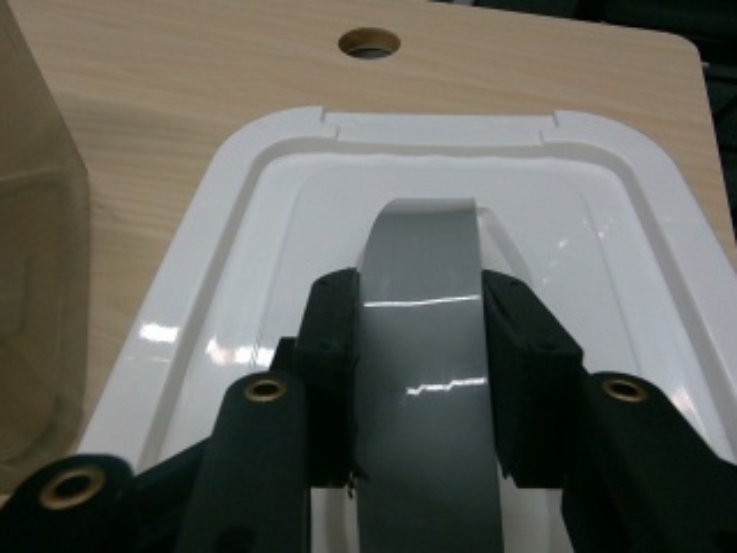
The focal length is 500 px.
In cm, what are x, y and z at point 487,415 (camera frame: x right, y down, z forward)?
(2.0, 2.4, 8.6)

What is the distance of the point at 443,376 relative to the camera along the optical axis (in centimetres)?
8.9

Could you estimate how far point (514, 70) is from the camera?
37.3 cm

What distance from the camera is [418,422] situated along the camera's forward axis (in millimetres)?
87

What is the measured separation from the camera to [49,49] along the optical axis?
39.6 centimetres

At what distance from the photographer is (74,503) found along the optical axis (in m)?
0.055

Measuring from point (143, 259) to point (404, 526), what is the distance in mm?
226

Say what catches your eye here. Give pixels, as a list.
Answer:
- grey strap-like handle (422, 346)

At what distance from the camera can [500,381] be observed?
8.4 cm

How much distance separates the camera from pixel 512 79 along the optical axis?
36.6cm

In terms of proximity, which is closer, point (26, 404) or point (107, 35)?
point (26, 404)

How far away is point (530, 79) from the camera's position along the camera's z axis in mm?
366

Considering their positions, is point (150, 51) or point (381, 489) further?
point (150, 51)

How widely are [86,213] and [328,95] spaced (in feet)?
0.577

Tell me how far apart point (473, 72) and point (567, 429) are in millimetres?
348

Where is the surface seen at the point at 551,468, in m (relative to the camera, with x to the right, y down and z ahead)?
(0.029, 0.030, 0.079)

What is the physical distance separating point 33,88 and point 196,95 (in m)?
0.133

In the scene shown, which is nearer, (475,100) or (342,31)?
(475,100)
